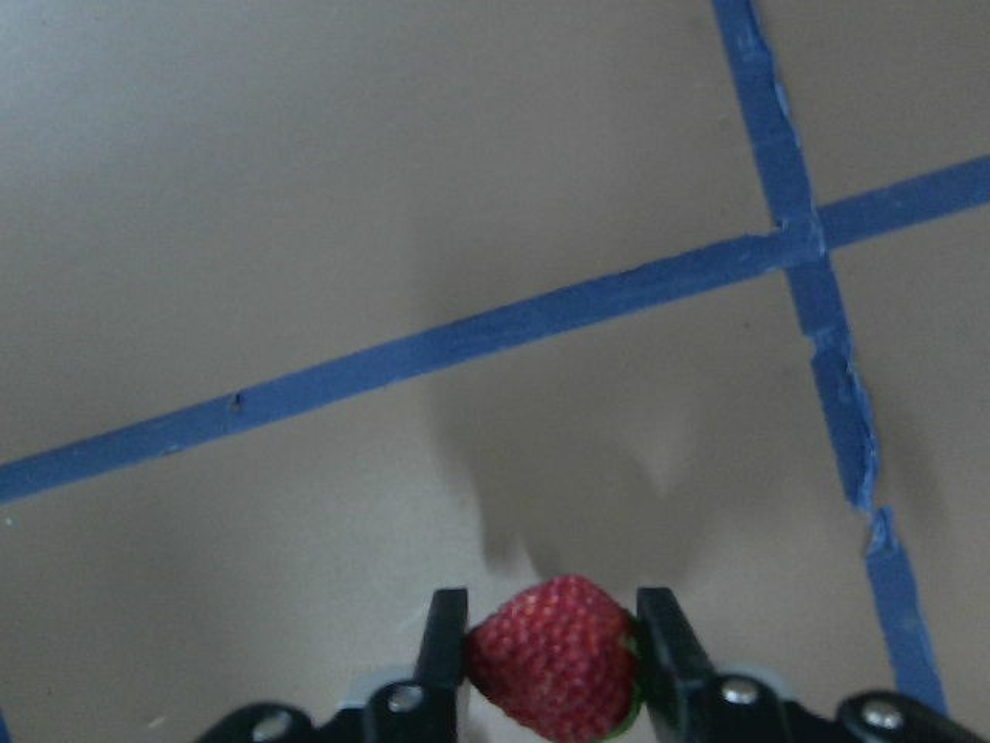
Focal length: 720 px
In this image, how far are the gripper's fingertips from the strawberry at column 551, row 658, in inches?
0.8 in
